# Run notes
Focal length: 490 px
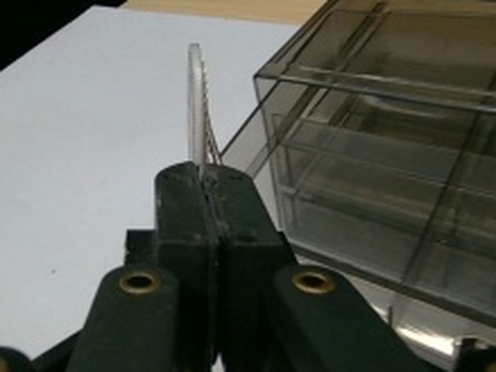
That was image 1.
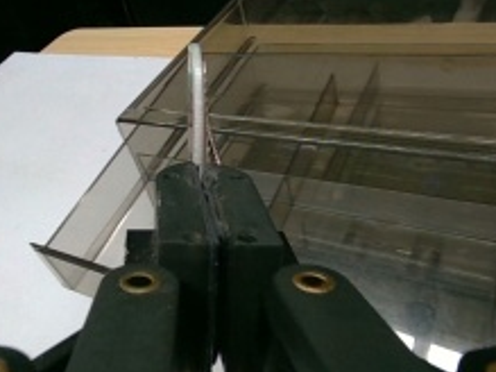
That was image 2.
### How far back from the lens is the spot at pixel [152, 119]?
0.218 metres

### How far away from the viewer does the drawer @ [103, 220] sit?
0.208 metres

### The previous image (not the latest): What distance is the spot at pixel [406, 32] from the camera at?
0.297 metres

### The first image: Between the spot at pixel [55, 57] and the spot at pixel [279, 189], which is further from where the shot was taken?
the spot at pixel [55, 57]

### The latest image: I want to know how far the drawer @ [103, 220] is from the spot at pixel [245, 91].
0.139 metres

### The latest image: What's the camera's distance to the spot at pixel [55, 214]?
0.340 metres

